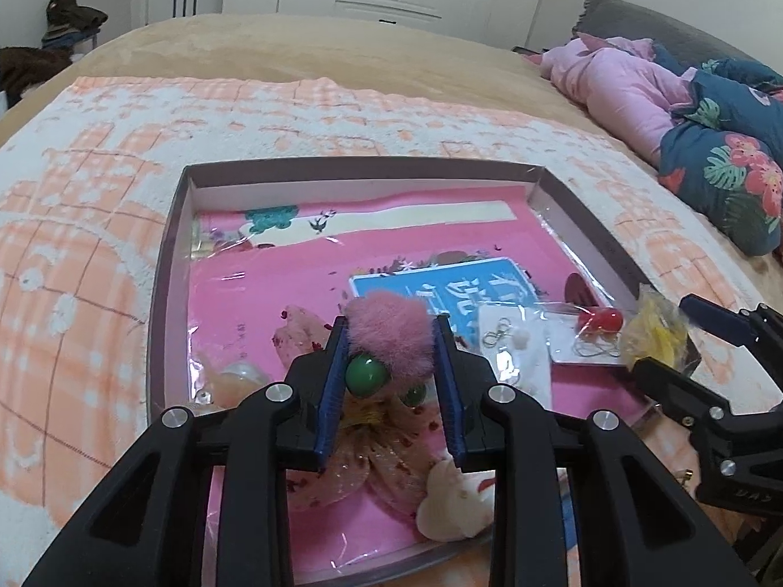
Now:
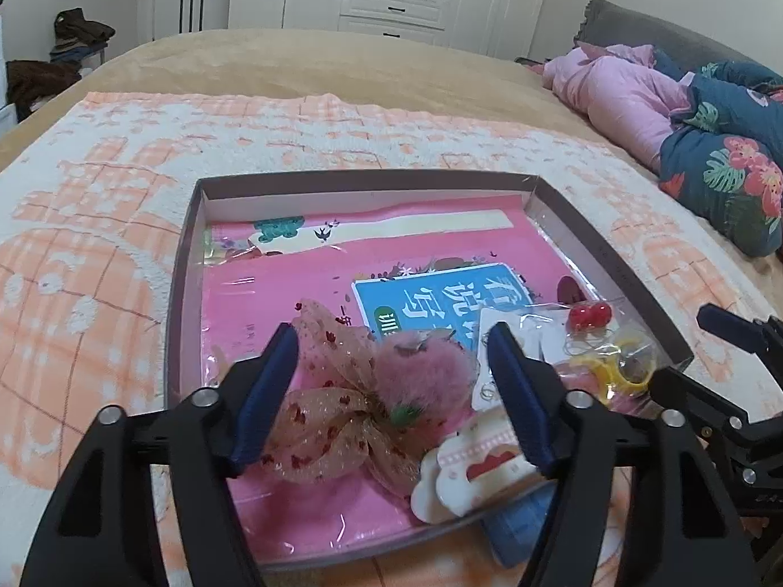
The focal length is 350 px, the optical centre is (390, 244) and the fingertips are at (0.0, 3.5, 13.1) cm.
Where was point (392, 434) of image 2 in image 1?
[396, 448]
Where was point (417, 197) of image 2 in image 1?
[417, 186]
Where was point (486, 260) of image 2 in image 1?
[491, 255]
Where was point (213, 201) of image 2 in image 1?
[201, 189]
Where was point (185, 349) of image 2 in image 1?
[170, 352]
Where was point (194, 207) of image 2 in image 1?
[181, 196]
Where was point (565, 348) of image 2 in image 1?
[575, 349]
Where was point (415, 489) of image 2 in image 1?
[421, 505]
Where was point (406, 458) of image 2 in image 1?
[411, 474]
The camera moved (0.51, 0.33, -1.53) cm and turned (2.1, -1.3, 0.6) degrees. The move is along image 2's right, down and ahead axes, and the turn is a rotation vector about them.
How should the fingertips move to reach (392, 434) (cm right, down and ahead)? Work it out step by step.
Match in image 1: (396, 448)
Lens distortion: too large to triangulate
Estimated depth ≈ 12.8 cm
Right of the camera ≈ 0.1 cm
Down from the camera ≈ 7.8 cm
Offset = (right, down, depth) − fingertips = (0.1, 7.8, 12.8) − (0.0, 3.5, 13.1) = (0.1, 4.3, -0.3) cm
If I closed now, would that point be between the fingertips? no
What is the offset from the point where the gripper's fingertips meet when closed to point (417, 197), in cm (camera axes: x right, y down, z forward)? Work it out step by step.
Match in image 1: (417, 186)
Lens distortion: small
Corrected for the turn = (417, 186) rotated by (-2.1, 1.3, -0.6) degrees = (424, 199)
Parallax in x = 424 − 417 = 7 px, too small to triangulate
Estimated depth ≈ 28.5 cm
Right of the camera = (x − centre x) × depth / focal length = (417 − 390) × 28.5 / 350 = 2.2 cm
Down from the camera = (y − centre y) × depth / focal length = (197 − 244) × 28.5 / 350 = -3.8 cm
Offset = (right, down, depth) − fingertips = (2.2, -3.8, 28.5) − (0.0, 3.5, 13.1) = (2.2, -7.3, 15.4) cm
If I closed now, would that point be between the fingertips? no
